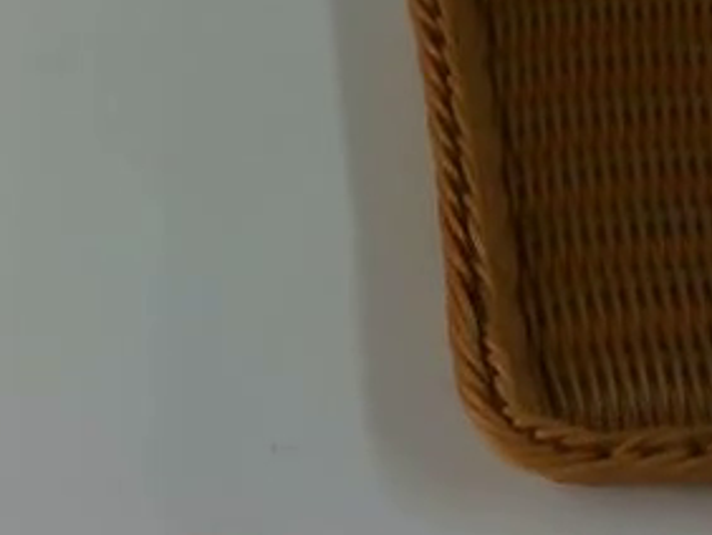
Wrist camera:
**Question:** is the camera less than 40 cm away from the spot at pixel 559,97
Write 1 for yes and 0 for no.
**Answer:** 0

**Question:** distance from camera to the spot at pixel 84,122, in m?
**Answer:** 0.568 m

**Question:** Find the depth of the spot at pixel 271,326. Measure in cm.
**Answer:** 51.8 cm

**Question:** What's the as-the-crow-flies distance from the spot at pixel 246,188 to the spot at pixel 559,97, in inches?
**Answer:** 4.6 in

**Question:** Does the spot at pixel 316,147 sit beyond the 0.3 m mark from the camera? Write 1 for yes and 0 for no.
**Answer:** 1

